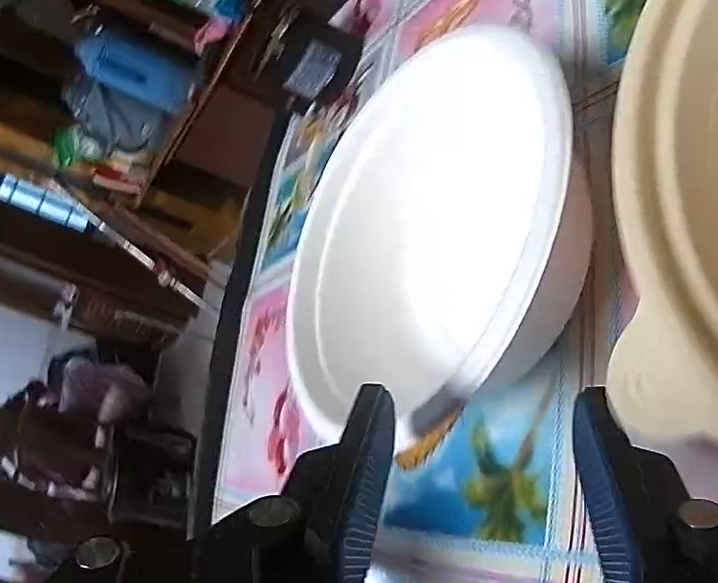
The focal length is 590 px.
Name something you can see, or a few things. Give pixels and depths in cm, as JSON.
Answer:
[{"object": "white bowl", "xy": [429, 231], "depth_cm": 20.0}]

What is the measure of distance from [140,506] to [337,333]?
1021 millimetres

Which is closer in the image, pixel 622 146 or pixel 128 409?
pixel 622 146

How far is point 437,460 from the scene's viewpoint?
18.5 centimetres

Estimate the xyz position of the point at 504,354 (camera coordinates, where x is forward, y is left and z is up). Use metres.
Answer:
(0.120, -0.030, -0.013)

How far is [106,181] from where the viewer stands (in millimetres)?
1886

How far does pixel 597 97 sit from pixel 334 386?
0.12 meters

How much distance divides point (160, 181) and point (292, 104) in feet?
5.64

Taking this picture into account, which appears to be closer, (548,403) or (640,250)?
(640,250)

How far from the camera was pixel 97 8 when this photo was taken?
1.44 meters

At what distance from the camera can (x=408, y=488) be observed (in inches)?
7.61

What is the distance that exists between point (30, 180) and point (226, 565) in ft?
7.93

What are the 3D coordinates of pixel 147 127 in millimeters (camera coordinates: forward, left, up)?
(1627, 643, 468)

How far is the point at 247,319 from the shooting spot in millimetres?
398

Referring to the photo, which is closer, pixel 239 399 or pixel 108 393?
pixel 239 399

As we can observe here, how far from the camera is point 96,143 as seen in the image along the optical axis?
1699mm

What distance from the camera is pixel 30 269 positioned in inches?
133.04

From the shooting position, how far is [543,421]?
0.15 m
